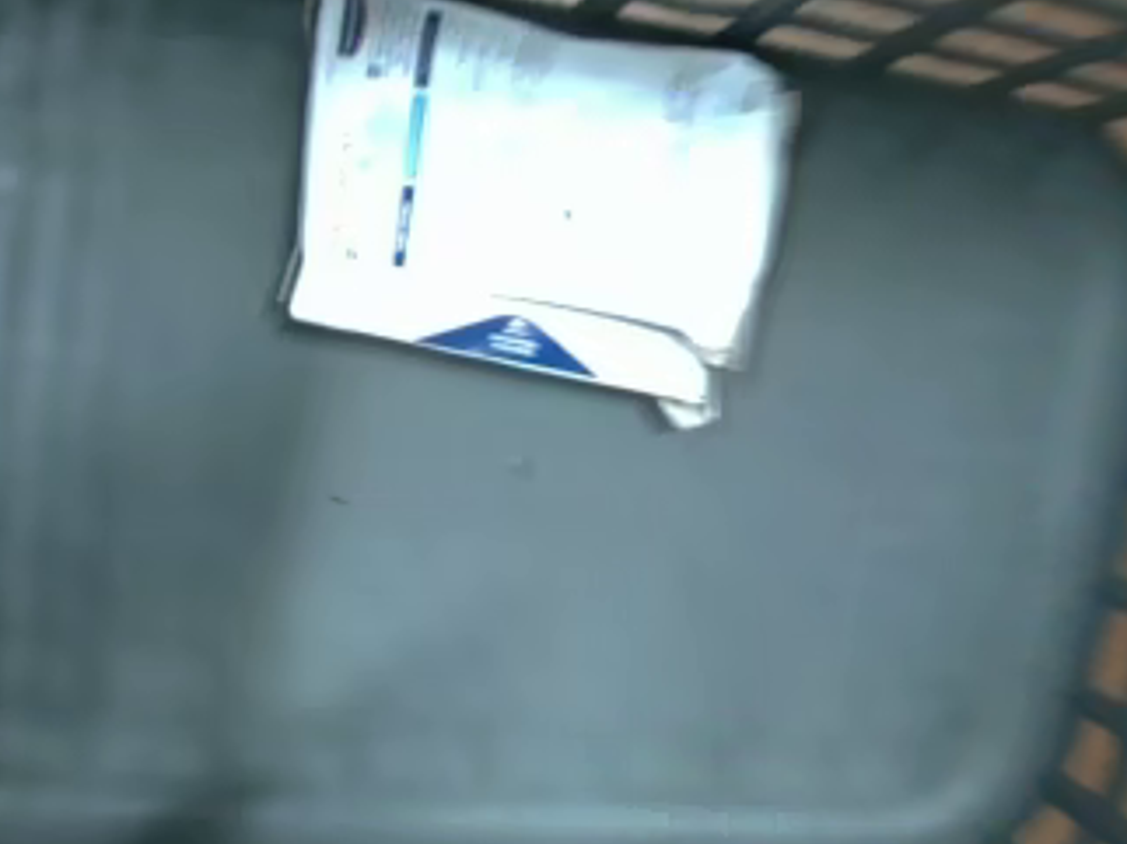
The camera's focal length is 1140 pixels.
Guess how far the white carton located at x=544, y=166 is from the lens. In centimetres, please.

27.2 cm.

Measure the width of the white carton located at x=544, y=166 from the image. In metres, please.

0.078 m.

